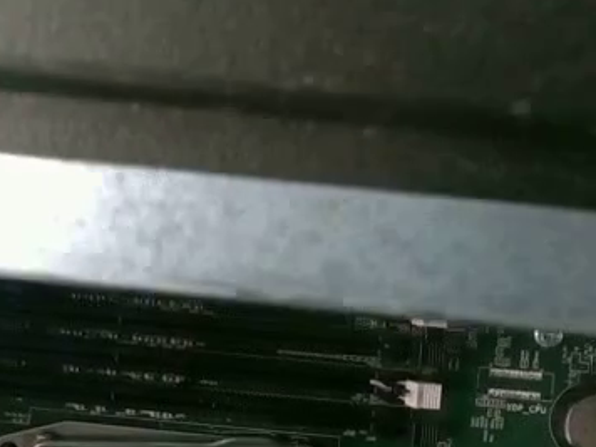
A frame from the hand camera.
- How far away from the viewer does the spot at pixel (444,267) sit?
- Looks like 3.7 centimetres.
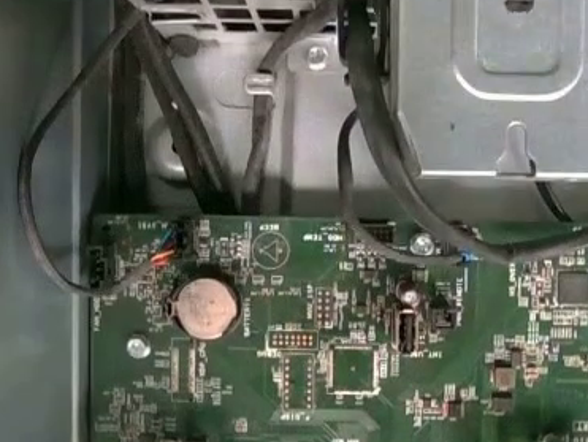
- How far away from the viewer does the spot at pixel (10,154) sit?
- Looks like 16.9 centimetres.
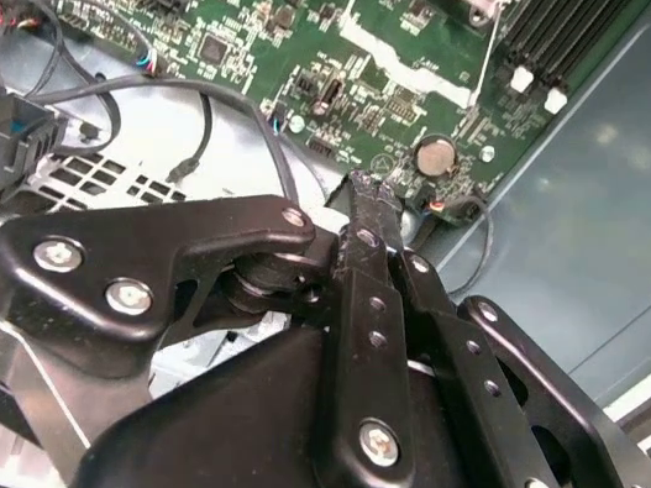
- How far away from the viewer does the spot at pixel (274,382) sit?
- Looks like 7.3 centimetres.
